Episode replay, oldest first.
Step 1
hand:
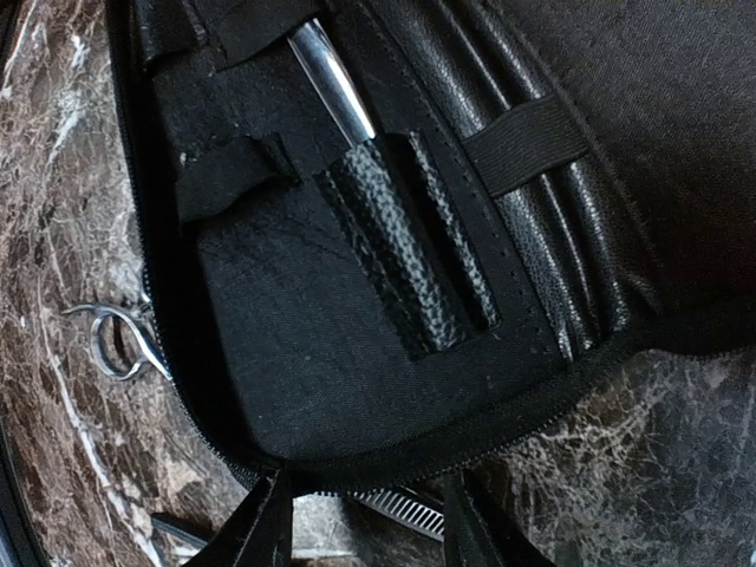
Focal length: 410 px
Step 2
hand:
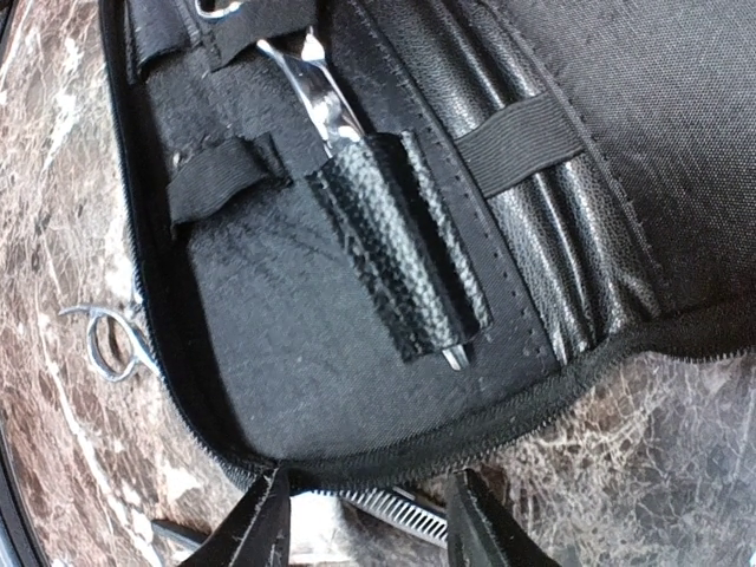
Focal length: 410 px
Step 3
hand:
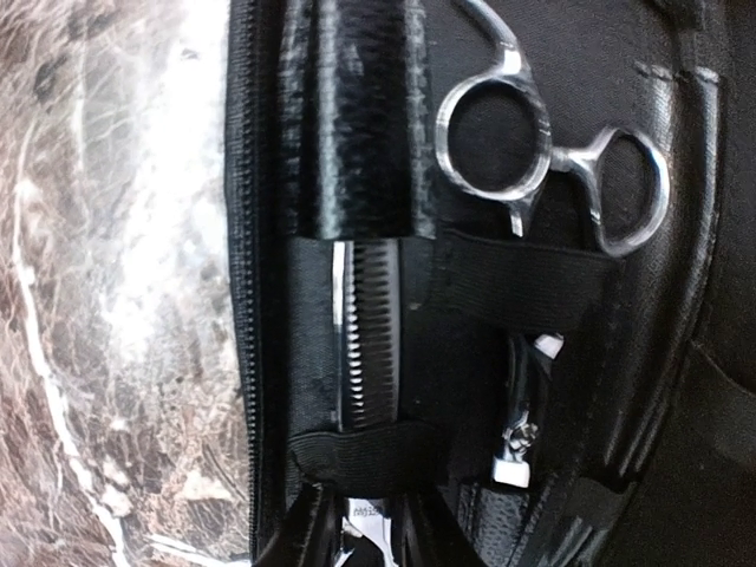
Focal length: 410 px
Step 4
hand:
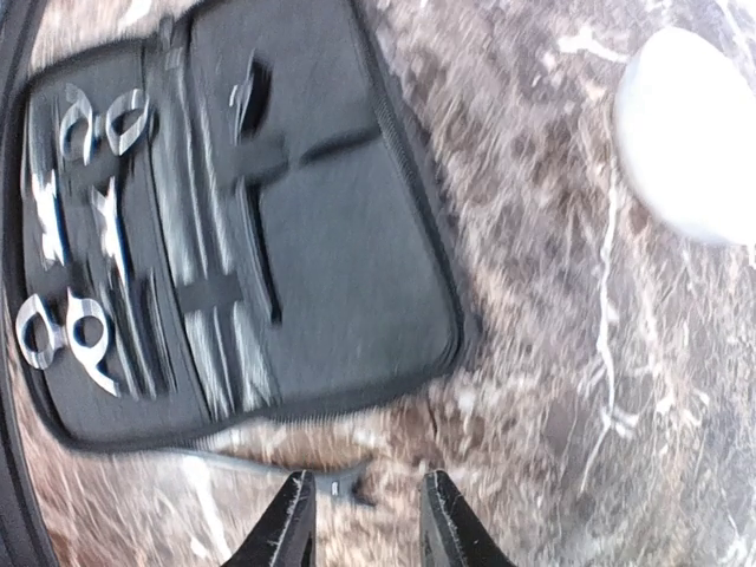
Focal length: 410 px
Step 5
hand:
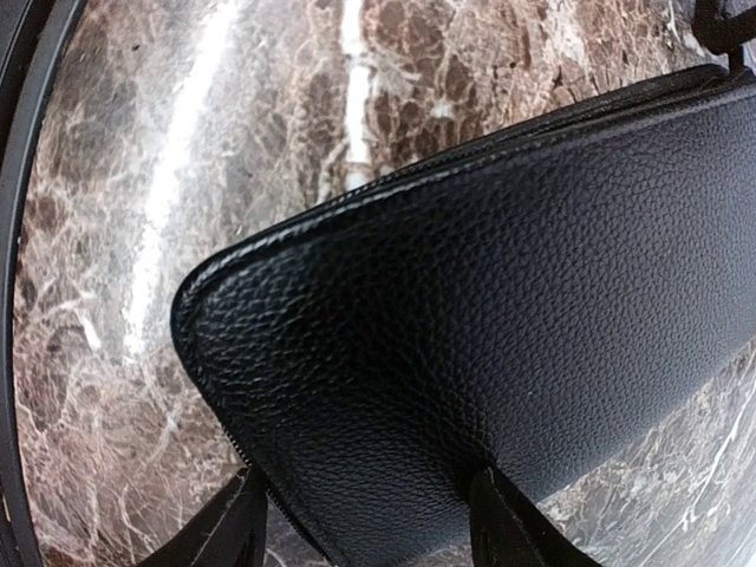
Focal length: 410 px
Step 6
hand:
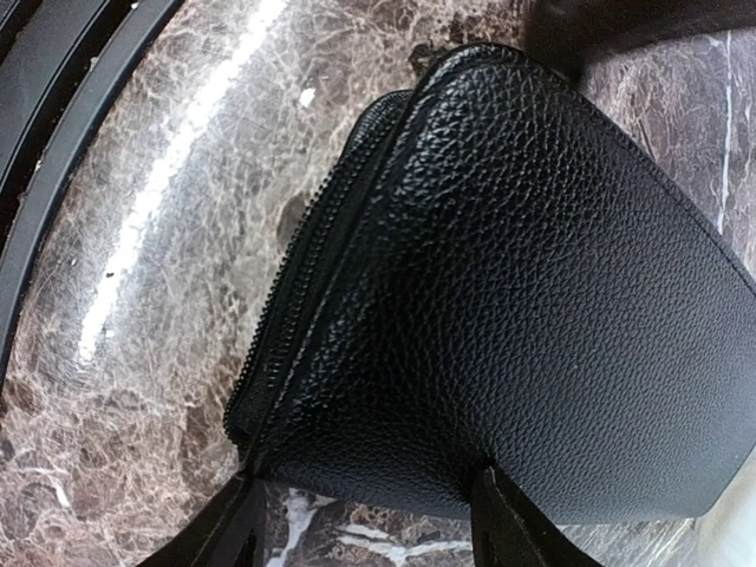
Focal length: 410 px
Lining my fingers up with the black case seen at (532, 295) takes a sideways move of 0.03 metres right.
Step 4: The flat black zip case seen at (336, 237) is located 0.11 metres from the end effector's fingertips.
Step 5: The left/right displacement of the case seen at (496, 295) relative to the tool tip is 0.03 metres right.
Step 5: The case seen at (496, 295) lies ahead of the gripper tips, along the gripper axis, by 0.01 metres.
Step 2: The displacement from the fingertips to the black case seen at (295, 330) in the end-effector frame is 0.02 metres left, 0.03 metres up and 0.02 metres forward.
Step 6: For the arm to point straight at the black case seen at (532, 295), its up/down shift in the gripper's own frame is 0.05 metres up.
